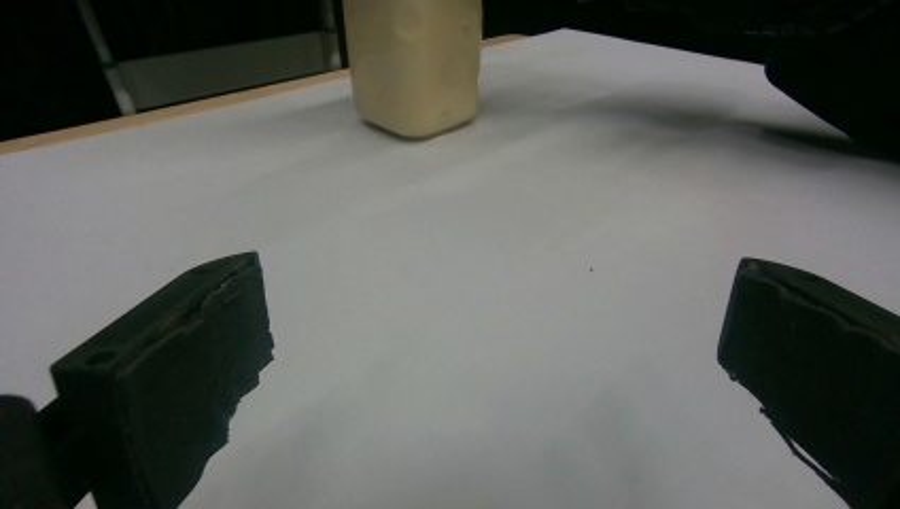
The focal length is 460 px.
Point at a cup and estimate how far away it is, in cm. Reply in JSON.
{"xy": [417, 64], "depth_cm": 32.4}
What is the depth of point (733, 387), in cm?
17.7
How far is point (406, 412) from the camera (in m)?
0.168
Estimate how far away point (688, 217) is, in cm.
27.6
